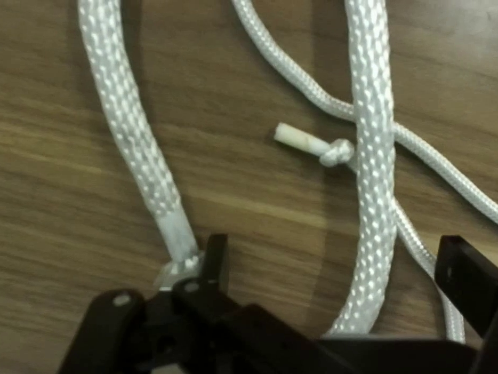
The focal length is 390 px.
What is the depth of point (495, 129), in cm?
15.9
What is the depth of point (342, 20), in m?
0.148
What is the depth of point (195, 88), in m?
0.151
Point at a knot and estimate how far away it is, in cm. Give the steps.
Pixel: (340, 152)
Edges: (329, 166), (349, 140)
Size in pixels = √((349 − 329)² + (166 − 140)²) = 33 px
Actual size ≈ 1.2 cm
Depth = focal length × actual size / size in pixels = 390 × 1.2 / 33 = 14.2 cm
